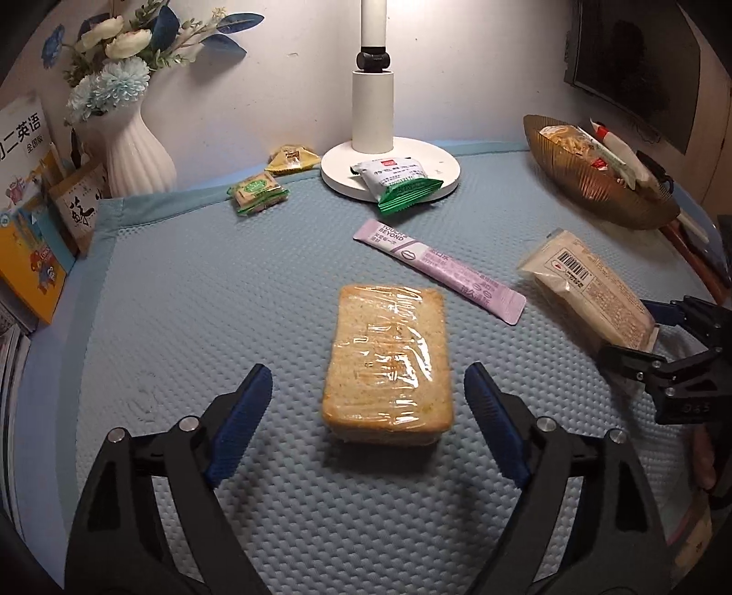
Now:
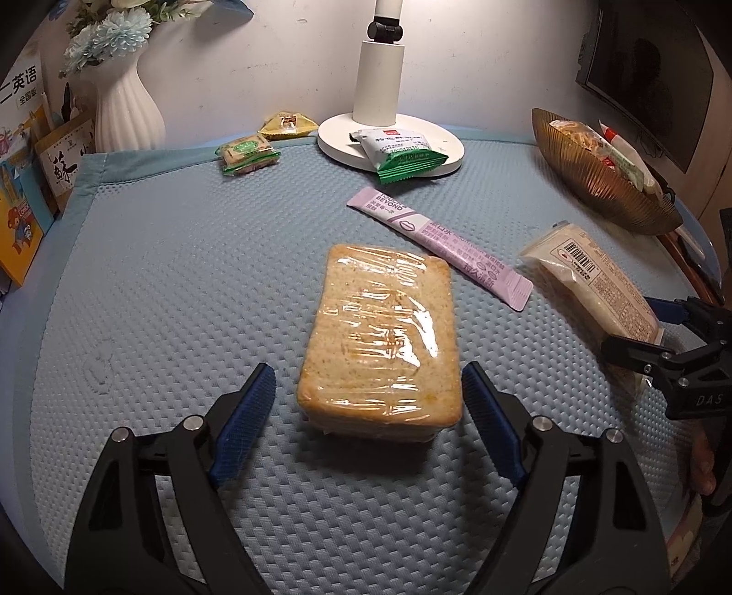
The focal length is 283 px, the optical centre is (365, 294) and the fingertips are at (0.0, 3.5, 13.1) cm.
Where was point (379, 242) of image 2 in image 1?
[384, 273]
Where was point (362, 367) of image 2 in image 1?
[370, 388]
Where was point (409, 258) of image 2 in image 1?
[407, 292]
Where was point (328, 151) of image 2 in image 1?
[332, 184]
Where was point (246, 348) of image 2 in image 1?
[276, 375]
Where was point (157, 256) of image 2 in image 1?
[184, 295]
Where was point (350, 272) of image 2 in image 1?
[357, 309]
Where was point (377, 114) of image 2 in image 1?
[375, 140]
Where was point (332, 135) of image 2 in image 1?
[334, 169]
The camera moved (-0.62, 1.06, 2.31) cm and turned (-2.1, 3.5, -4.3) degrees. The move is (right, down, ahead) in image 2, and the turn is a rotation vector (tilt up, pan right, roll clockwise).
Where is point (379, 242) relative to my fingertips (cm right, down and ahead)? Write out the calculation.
In image 1: (384, 273)
Lens distortion: small
Corrected for the turn = (384, 273) rotated by (2.1, -3.5, 4.3) degrees = (369, 263)
Disparity in y = 263 - 242 = 21 px
Pixels from centre = 263 - 294 = -31 px
Depth = (focal length * move down - pixels from centre * move ahead) / disparity = (283 * 1.06 - (-31) * 2.31) / 21 = (299.98 - (-71.61)) / 21 = 371.59 / 21 = 17.7 cm
Right of the camera = (x - centre x) * depth / focal length = (379 - 365) * 17.7 / 283 = 0.9 cm
Down from the camera = (y - centre y) * depth / focal length = (242 - 294) * 17.7 / 283 = -3.3 cm
From the fingertips = (right, down, depth) - fingertips = (0.9, -3.3, 17.7) - (0.0, 3.5, 13.1) = (0.9, -6.8, 4.6) cm
If I closed now, would that point be between the fingertips? no
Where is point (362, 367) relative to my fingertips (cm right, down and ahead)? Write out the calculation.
In image 1: (370, 388)
Lens distortion: too large to triangulate
Depth ≈ 8.9 cm
Right of the camera = (x - centre x) * depth / focal length = (362 - 365) * 8.9 / 283 = -0.1 cm
Down from the camera = (y - centre y) * depth / focal length = (367 - 294) * 8.9 / 283 = 2.3 cm
From the fingertips = (right, down, depth) - fingertips = (-0.1, 2.3, 8.9) - (0.0, 3.5, 13.1) = (-0.1, -1.2, -4.2) cm
If I closed now, would that point be between the fingertips? no
